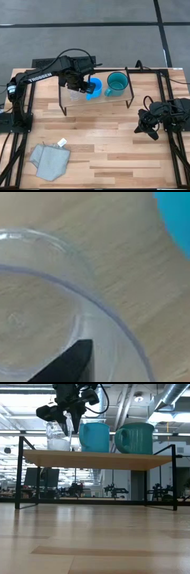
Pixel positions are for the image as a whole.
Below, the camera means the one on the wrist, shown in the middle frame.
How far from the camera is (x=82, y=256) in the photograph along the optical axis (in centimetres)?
16.5

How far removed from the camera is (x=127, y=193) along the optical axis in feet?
0.528

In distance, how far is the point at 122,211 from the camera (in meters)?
0.162

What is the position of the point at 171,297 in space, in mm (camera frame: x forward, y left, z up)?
(174, -33, -4)

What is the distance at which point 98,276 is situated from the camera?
0.551 feet

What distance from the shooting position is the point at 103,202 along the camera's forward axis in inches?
6.32

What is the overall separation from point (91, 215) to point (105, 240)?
12 mm

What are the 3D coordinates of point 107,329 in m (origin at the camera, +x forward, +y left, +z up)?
(0.173, -0.005, -0.018)

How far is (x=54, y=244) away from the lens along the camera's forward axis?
0.162m

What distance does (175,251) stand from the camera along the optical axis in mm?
169

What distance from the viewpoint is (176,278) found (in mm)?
172

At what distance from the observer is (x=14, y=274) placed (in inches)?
6.42

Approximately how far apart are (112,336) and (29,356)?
3.6 cm

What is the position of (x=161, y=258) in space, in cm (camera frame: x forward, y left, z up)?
(16.9, -2.8, 1.2)
